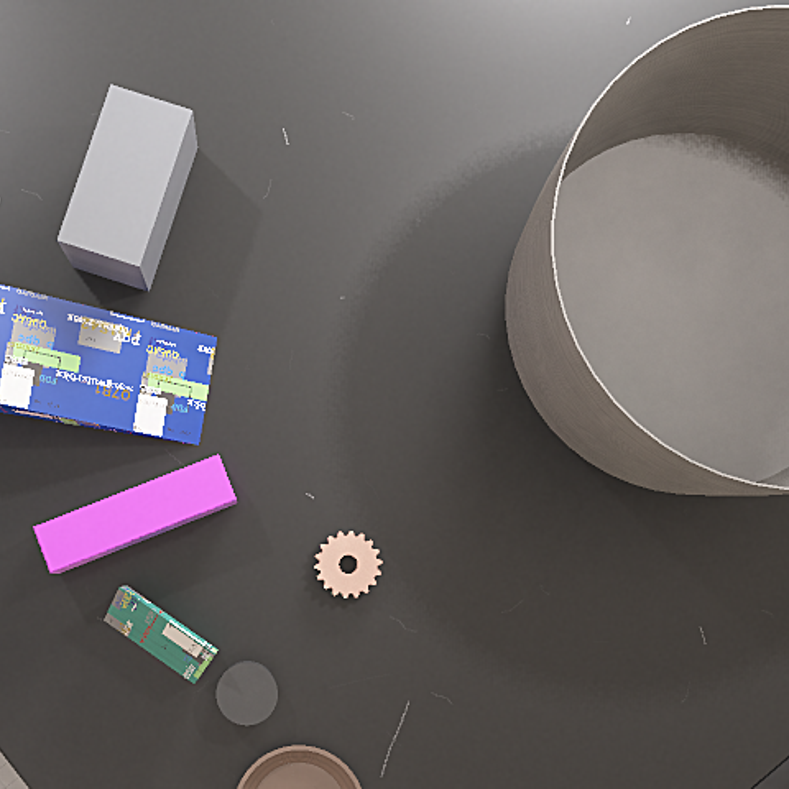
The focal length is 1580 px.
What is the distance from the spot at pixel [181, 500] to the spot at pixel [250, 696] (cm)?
12.2

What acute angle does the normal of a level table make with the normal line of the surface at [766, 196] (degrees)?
0

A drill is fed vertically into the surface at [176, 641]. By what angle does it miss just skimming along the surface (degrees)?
24

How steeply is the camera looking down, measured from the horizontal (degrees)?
82

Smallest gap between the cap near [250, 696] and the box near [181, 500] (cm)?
8.9

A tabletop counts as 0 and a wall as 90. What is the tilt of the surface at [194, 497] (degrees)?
0

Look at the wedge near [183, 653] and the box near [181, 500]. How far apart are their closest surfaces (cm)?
2.2

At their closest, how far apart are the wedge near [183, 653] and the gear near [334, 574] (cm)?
7.3

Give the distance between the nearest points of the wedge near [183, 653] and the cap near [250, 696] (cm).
1.1

